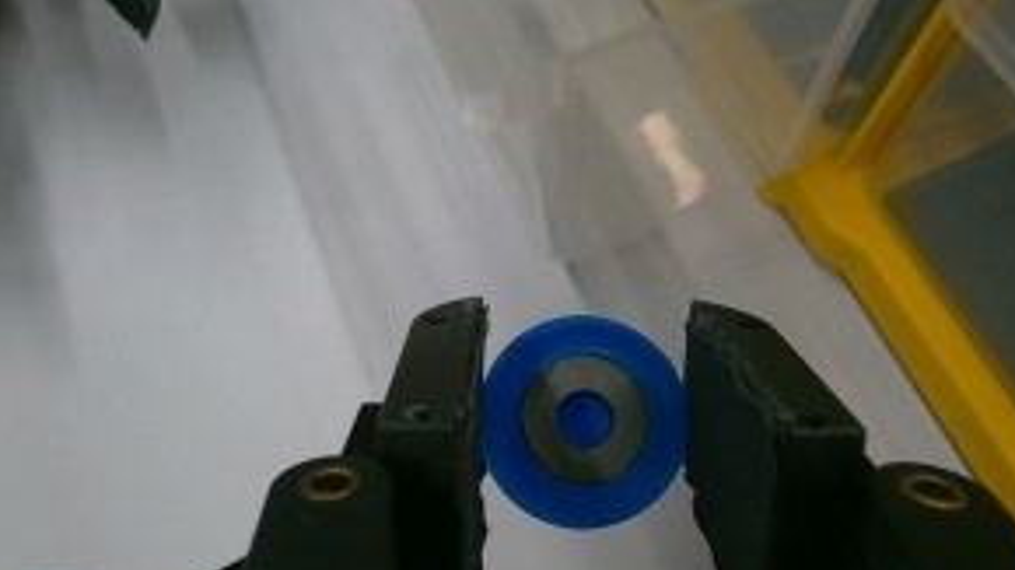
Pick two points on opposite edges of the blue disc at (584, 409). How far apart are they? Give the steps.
Physical size ≈ 2.3 cm
Edge pixels: (584, 316), (584, 526)
Size in pixels = 526 − 316 = 210 px
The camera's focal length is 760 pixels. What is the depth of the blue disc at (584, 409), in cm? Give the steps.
Depth = focal length × physical size / size in pixels = 760 × 2.3 / 210 = 8.3 cm
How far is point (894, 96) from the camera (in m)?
0.178
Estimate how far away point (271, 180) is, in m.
0.237
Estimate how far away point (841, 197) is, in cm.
20.3
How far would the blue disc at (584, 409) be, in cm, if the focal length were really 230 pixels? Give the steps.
Depth = focal length × physical size / size in pixels = 230 × 2.3 / 210 = 2.5 cm
